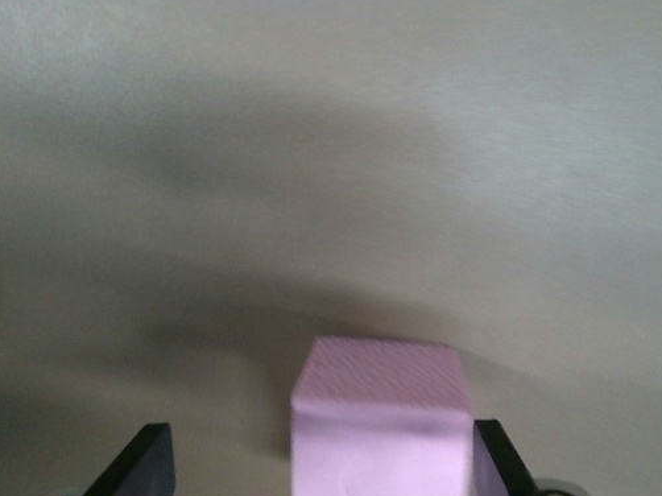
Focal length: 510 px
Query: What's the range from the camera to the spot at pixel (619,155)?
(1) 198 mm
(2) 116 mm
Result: (1) 198 mm
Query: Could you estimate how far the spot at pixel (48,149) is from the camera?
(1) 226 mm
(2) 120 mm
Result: (1) 226 mm
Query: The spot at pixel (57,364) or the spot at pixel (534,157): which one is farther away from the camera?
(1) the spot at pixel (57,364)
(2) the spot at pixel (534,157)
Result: (1) the spot at pixel (57,364)
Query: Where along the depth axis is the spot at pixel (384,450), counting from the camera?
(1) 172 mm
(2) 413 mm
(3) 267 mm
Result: (1) 172 mm
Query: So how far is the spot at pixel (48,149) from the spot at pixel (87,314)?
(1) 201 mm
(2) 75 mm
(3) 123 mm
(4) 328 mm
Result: (2) 75 mm
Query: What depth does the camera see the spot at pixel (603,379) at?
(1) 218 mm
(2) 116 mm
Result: (1) 218 mm
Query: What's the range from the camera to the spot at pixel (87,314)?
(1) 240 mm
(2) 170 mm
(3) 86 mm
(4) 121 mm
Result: (1) 240 mm
